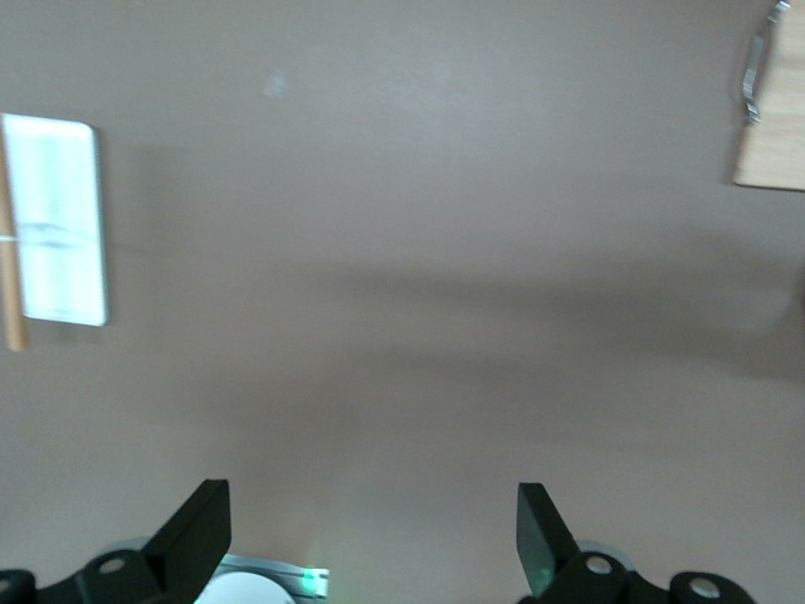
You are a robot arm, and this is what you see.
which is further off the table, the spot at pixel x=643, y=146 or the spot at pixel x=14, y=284 spot at pixel x=14, y=284
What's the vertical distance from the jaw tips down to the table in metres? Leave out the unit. 0.431
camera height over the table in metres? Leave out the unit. 0.573
